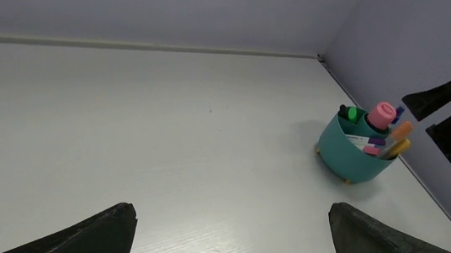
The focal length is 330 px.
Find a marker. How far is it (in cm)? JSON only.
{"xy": [405, 128], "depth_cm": 59.9}
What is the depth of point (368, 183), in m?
0.71
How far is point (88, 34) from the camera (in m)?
0.66
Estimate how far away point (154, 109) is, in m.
0.60
